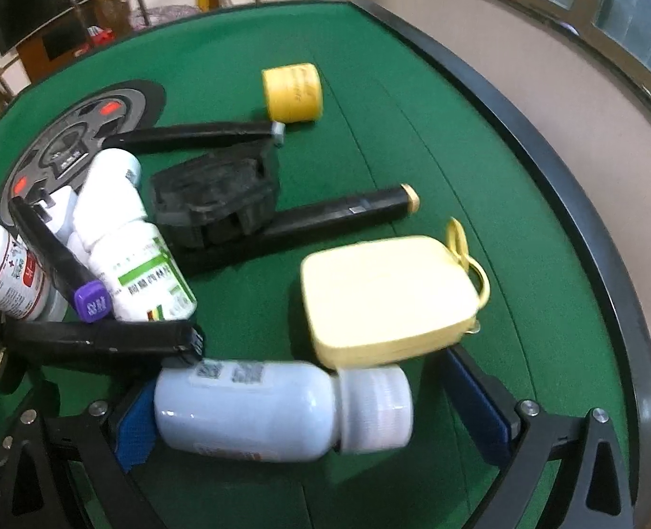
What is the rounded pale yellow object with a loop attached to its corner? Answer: A small case with a strap
How far off is the black clip at 216,194 from whoever took this picture, in centimeters? Write numbers in words. Answer: ten centimetres
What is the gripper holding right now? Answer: Nothing; it looks open
Is the surface at 536,295 more distant from the camera than 6 centimetres? (Y/N) Answer: Y
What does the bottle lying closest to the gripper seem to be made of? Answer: Plastic
depth check: the small yellow jar at 292,92 vs the long marker at 340,213, which is farther Answer: the small yellow jar
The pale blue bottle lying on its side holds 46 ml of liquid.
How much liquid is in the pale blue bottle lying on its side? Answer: The pale blue bottle holds 46 ml of liquid.
